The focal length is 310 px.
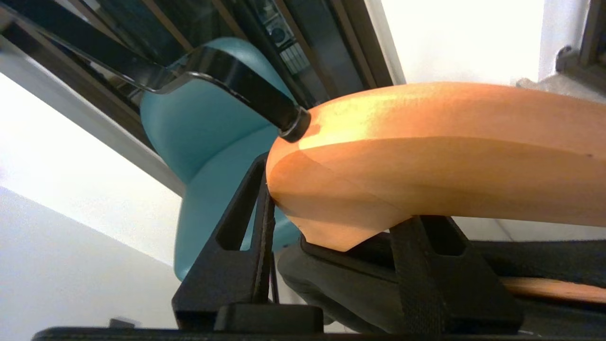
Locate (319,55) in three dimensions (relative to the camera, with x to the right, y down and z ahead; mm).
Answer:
(54, -403, 1033)

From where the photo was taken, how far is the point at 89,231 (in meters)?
1.23

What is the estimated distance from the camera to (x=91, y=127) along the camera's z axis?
98.4cm

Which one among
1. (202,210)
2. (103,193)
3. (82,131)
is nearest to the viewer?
(202,210)

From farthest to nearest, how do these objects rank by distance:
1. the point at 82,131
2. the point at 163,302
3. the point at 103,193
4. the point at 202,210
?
1. the point at 163,302
2. the point at 103,193
3. the point at 82,131
4. the point at 202,210

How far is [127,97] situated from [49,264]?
63.6 centimetres

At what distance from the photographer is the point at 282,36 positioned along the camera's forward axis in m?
0.96

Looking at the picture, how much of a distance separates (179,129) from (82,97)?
1.257 feet

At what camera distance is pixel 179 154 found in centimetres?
93.1

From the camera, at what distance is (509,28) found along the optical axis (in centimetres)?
91.0

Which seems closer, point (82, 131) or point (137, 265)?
point (82, 131)

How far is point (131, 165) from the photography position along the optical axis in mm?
1077

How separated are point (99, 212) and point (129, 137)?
0.36m

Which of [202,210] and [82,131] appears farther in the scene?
[82,131]

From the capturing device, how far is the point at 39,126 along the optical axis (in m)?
0.92

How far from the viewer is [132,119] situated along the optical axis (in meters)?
1.05

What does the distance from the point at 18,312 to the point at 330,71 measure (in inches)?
48.87

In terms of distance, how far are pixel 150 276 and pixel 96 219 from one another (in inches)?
13.73

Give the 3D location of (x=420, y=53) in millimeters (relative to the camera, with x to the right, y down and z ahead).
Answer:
(366, -381, 959)

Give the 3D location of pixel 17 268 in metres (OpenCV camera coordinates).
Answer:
(-0.904, 0.296, 0.961)

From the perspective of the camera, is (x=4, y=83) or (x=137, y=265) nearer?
(x=4, y=83)

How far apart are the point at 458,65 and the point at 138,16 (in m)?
0.99

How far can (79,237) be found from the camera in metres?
1.18
